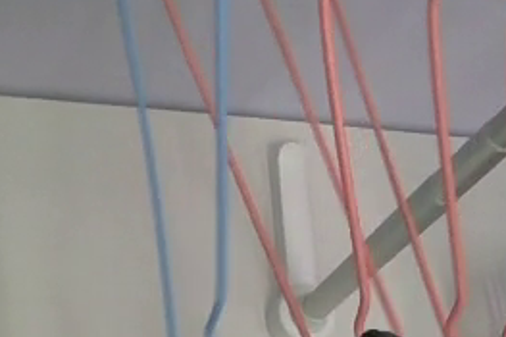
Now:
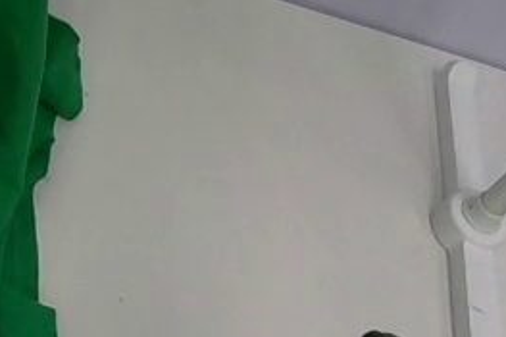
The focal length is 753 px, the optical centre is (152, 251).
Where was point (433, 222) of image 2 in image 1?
[269, 323]
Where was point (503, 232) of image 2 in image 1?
[329, 327]
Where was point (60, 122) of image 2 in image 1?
out of view
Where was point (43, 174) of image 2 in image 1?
out of view
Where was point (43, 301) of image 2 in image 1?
out of view
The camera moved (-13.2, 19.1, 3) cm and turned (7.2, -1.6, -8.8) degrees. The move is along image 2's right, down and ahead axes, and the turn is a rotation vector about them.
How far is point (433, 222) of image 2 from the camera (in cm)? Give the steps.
Same point in image 1: (269, 323)
Lens distortion: small
Without the rotation = (269, 323) rotated by (-7.2, 1.6, 8.8) degrees = (273, 440)
Shift in y = 440 − 222 = 218 px
Pixels from centre = 440 − 251 = 189 px
Depth = (focal length × move down − pixels from centre × move ahead) ÷ shift = (753 × 19.1 − 189 × 3) ÷ 218 = (14382.3 − 567) ÷ 218 = 13815.3 ÷ 218 = 63.4 cm
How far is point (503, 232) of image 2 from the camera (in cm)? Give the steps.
Same point in image 1: (329, 327)
Lens distortion: small
Without the rotation = (329, 327) rotated by (-7.2, 1.6, 8.8) degrees = (334, 454)
Shift in y = 454 − 232 = 222 px
Pixels from centre = 454 − 251 = 203 px
Depth = (focal length × move down − pixels from centre × move ahead) ÷ shift = (753 × 19.1 − 203 × 3) ÷ 222 = (14382.3 − 609) ÷ 222 = 13773.3 ÷ 222 = 62.0 cm
